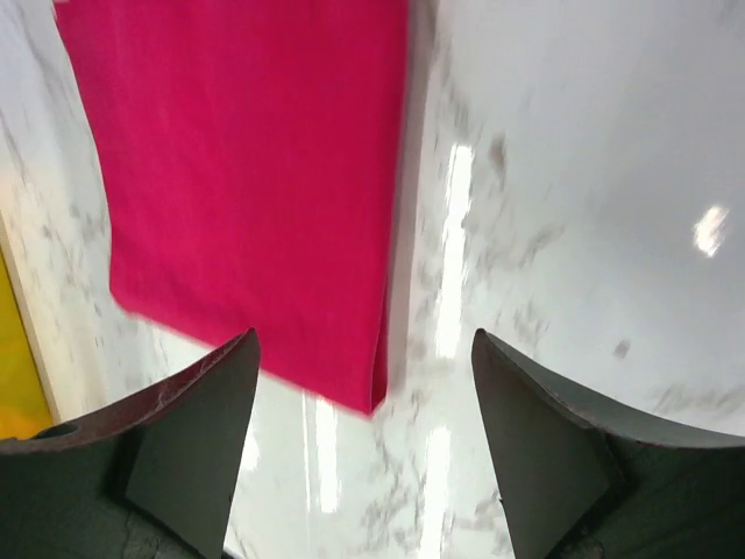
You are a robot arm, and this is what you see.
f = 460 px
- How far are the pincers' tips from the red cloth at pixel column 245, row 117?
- ~16.1 cm
